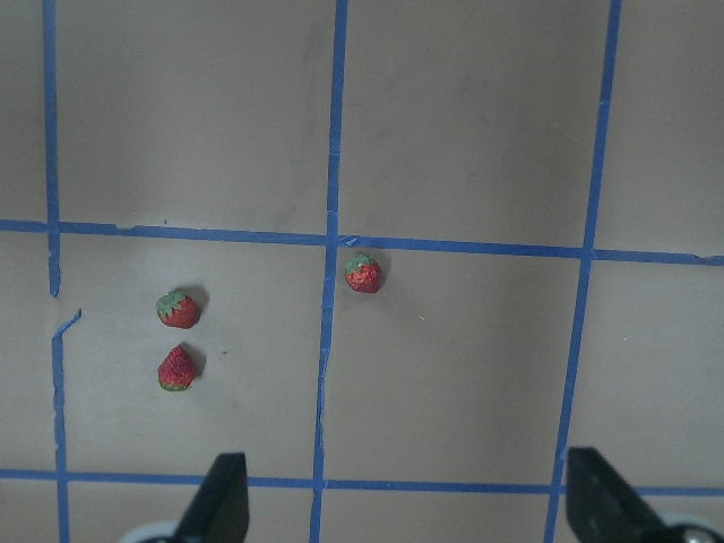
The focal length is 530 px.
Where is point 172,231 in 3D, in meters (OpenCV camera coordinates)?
(-0.168, -0.037, 0.462)

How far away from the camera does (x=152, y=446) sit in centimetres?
49.4

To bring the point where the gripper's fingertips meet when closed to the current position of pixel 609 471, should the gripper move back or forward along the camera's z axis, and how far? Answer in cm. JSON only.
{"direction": "back", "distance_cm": 3.1}

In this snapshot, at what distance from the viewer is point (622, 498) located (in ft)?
0.383

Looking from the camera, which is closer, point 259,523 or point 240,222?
point 240,222

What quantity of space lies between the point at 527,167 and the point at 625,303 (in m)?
0.159

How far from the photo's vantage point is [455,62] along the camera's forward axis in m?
0.450

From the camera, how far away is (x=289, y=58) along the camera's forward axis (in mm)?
443

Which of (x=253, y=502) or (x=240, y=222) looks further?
(x=253, y=502)

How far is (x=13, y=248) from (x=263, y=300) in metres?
0.221

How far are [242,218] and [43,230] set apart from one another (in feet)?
0.566

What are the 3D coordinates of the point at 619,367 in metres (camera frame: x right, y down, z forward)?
(0.245, 0.090, 0.502)

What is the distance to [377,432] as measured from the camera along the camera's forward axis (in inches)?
19.77

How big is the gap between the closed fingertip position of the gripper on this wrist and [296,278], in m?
0.327

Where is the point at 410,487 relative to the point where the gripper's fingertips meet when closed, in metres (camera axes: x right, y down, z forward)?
(0.033, 0.151, 0.353)

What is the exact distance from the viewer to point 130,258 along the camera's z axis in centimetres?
46.4

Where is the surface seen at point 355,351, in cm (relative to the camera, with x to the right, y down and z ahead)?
(-0.7, 7.2, 48.8)

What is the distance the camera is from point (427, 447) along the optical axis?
0.507 m

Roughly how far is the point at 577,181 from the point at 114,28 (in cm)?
41.7

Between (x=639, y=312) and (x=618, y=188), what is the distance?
12.0 cm

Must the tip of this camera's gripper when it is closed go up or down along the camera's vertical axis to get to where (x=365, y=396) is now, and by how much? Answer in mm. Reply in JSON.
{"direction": "down", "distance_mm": 59}

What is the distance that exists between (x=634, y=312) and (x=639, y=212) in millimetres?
94

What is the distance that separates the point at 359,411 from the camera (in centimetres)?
49.8

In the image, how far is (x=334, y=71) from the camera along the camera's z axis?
1.465ft

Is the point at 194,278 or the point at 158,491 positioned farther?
the point at 158,491
